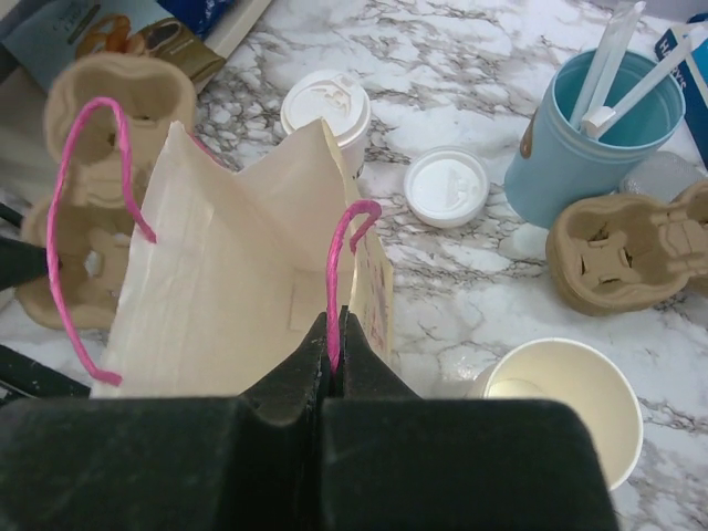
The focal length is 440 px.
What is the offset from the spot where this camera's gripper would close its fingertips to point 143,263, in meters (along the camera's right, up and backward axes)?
(-0.086, 0.021, -0.038)

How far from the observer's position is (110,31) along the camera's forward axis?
537 mm

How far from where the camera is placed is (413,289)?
0.476m

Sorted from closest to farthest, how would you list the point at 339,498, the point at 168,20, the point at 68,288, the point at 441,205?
1. the point at 339,498
2. the point at 68,288
3. the point at 441,205
4. the point at 168,20

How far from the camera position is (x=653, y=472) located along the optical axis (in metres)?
0.405

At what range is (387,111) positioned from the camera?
552 millimetres

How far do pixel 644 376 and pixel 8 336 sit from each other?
0.688 meters

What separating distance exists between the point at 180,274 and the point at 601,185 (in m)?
0.373

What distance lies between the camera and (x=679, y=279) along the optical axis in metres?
0.373

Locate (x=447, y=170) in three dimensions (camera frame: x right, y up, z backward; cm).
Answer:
(10.2, 10.9, -49.0)

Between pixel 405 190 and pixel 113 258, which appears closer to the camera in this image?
pixel 113 258

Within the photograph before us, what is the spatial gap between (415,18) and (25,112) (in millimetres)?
535

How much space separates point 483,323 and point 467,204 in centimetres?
12.9

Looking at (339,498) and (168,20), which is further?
(168,20)

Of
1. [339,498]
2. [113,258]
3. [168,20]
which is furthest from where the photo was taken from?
[168,20]

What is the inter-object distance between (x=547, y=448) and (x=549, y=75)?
631 mm

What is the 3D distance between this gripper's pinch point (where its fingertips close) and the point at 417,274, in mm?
340

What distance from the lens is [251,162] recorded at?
0.539 m

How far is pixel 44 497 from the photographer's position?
0.030 metres

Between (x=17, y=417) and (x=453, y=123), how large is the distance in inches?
22.13

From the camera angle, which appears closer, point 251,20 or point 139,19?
point 139,19

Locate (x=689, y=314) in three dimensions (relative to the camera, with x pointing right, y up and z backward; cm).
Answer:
(34.8, -4.9, -44.9)

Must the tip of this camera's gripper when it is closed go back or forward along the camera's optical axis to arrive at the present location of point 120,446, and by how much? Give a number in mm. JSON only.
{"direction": "back", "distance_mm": 117}

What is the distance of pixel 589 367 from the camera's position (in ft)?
0.863

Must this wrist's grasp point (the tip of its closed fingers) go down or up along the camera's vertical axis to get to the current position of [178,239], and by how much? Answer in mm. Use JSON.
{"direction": "up", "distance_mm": 33}

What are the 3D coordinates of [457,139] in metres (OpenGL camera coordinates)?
(0.124, 0.157, -0.533)

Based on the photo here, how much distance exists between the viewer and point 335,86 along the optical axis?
0.423 m
